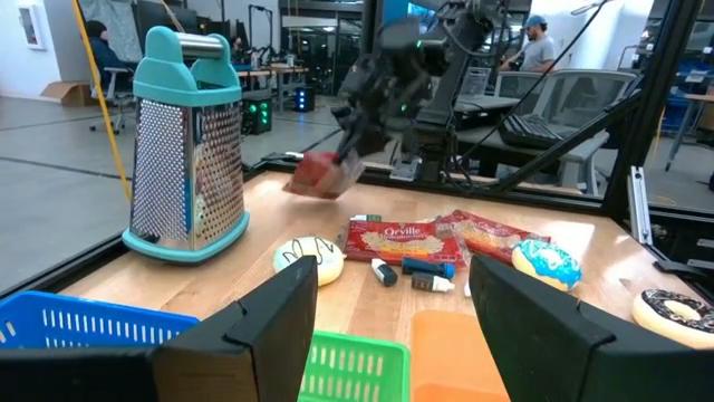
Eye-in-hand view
**If paper is unrolled rightward across the image from beyond both, which of the red food packet near column 387, row 240 or the grater vanishes under it first?**
the grater

**If a line-scan sensor read this frame column by column starting from the left edge, which would it capture first, the red food packet near column 387, row 240 or the grater?**
the grater

